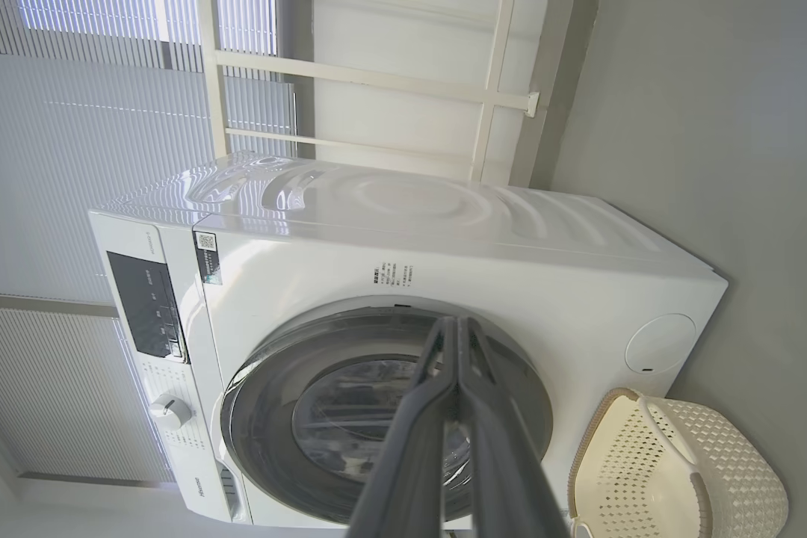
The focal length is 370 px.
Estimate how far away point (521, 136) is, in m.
1.15
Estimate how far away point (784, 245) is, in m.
0.42
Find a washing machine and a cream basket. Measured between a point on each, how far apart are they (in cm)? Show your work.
Washing machine: at (291, 264), depth ≈ 41.7 cm
Cream basket: at (673, 479), depth ≈ 55.6 cm
Difference across the image ≈ 62.3 cm
Depth difference = 55.6 - 41.7 = 13.9 cm
Total distance = √(difference across the image² + depth difference²) = √(62.3² + 13.9²) = 63.8 cm
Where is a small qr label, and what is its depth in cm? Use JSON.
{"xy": [205, 237], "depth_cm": 40.4}
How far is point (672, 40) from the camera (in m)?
0.64
